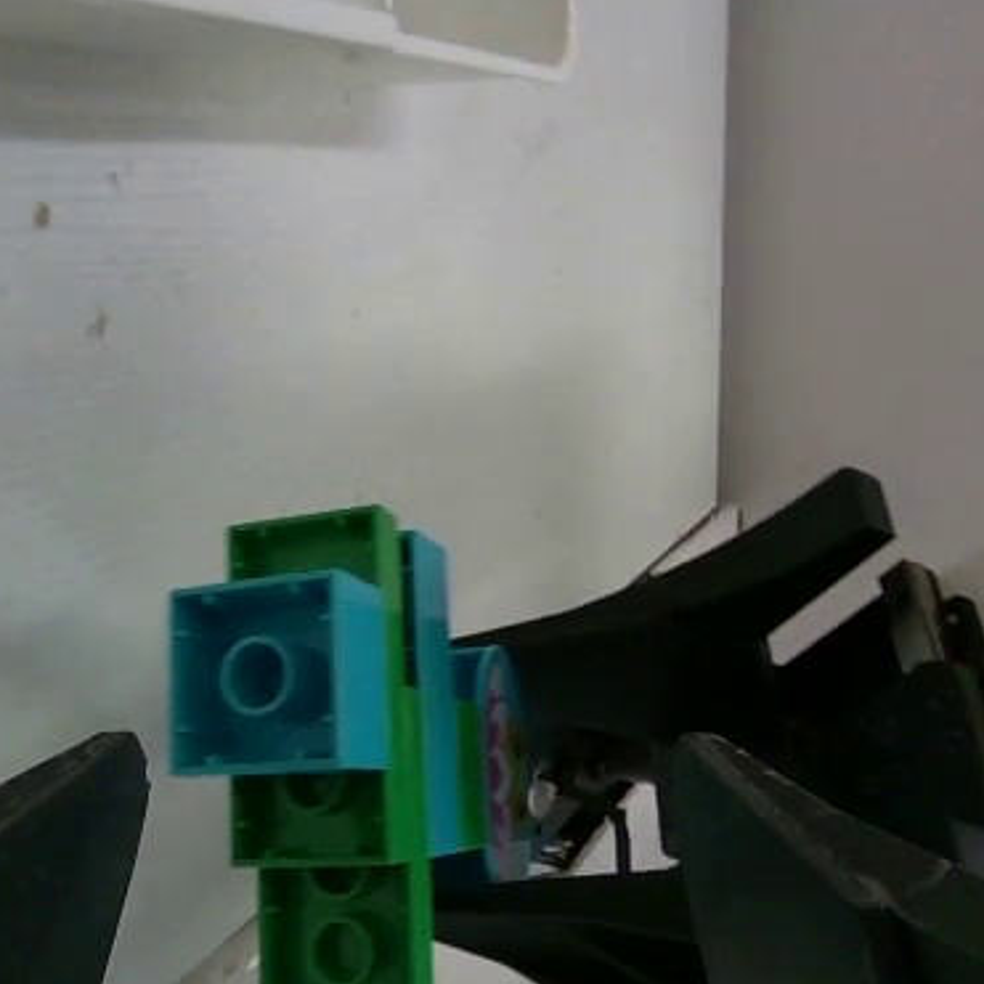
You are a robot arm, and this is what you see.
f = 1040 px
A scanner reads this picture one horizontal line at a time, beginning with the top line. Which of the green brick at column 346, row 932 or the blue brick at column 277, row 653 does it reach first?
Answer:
The blue brick.
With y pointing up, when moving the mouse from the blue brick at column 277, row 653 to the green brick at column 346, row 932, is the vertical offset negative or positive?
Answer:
Negative.
